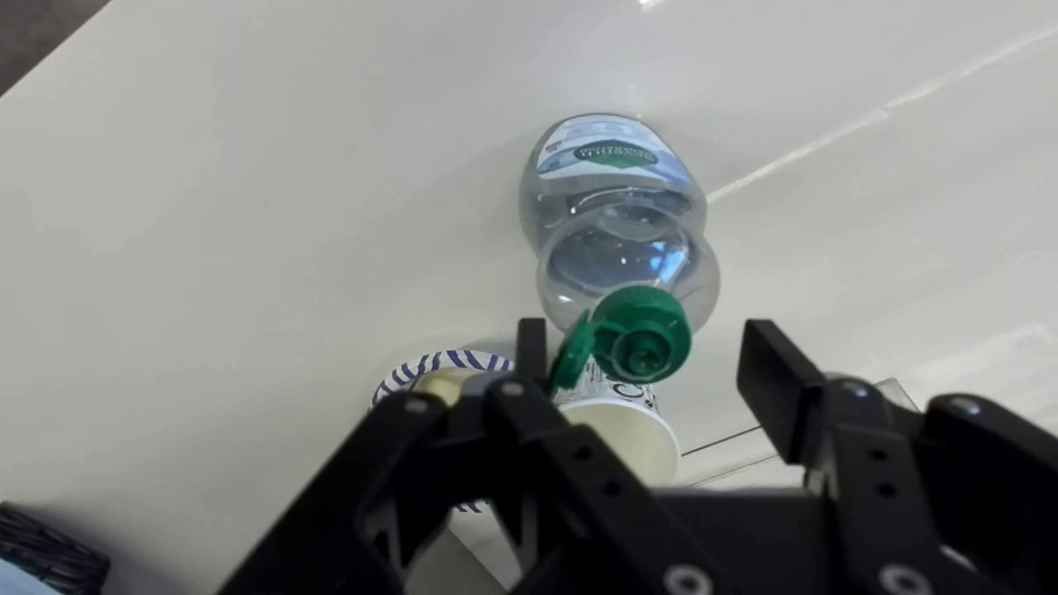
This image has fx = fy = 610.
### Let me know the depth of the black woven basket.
22.0 inches

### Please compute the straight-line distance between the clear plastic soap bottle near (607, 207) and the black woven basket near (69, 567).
24.8 inches

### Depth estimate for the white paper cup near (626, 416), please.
12.6 inches

